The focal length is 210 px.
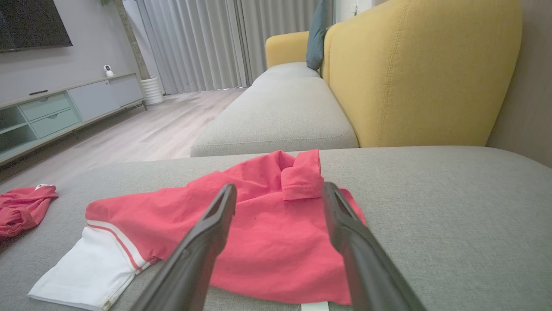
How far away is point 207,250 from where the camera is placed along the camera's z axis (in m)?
0.07

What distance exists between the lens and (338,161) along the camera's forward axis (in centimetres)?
41.4

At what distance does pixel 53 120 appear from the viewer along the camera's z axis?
180.2 centimetres

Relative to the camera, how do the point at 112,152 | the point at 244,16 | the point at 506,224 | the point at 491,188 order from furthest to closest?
the point at 244,16, the point at 112,152, the point at 491,188, the point at 506,224

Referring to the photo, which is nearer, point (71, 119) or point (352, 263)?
point (352, 263)

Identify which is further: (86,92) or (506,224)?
(86,92)

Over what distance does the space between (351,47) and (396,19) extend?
36.6 cm

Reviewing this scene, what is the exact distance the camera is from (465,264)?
0.698ft

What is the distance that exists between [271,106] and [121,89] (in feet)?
8.54

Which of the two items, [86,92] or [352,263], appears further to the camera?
[86,92]

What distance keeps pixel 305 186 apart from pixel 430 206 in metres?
0.18

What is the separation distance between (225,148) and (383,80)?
484mm

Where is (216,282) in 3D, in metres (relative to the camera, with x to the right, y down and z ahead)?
(-0.061, 0.111, 0.215)

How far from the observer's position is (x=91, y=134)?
88.54 inches

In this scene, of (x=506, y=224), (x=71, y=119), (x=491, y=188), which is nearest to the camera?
(x=506, y=224)

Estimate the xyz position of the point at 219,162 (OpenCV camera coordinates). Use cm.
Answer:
(-12.9, -2.5, 48.3)

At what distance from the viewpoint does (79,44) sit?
235.7cm

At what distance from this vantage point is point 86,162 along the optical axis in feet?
5.28

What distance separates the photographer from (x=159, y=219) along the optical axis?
258 millimetres

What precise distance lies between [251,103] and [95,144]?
6.075ft

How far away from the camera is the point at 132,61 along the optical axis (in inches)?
123.77

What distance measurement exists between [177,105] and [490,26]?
326.8 centimetres

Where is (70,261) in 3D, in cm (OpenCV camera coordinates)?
(-27.8, 12.0, 27.4)
